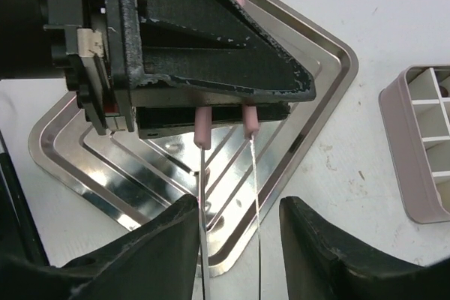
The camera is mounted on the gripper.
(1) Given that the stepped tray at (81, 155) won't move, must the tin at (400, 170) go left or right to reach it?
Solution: left
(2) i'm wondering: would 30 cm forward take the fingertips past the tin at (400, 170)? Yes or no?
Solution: Yes
